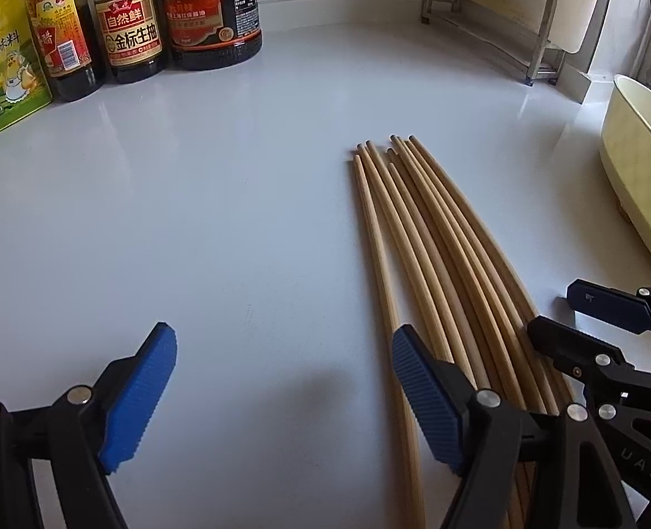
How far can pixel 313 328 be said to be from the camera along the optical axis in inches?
5.89

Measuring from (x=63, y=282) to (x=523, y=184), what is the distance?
0.307 metres

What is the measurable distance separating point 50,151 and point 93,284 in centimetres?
17.2

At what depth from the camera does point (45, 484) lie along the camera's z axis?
90 millimetres

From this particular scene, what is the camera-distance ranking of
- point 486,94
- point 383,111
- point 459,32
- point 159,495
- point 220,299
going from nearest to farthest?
point 159,495
point 220,299
point 383,111
point 486,94
point 459,32

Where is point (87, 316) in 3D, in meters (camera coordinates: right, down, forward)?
(-0.119, 0.029, 0.141)

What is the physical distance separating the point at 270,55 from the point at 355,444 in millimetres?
353

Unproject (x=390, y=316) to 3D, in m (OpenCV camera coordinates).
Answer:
(0.029, 0.023, 0.150)

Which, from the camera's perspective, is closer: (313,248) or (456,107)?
(313,248)

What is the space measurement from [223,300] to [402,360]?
0.086 metres

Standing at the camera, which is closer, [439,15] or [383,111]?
[383,111]

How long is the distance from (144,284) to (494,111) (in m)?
0.320

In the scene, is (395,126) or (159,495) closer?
(159,495)

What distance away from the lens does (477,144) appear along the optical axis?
238 mm

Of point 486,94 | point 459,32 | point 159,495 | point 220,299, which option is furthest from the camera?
point 459,32

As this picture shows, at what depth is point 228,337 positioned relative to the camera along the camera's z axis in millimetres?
144

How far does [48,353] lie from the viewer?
0.126m

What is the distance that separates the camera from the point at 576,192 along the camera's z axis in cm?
21.9

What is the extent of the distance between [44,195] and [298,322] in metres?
0.210

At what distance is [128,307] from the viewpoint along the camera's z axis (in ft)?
0.481

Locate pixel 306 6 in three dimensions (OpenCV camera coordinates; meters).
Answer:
(-0.015, -0.334, 0.353)

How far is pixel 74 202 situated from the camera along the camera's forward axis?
7.16 inches

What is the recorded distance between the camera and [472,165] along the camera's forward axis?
0.222m
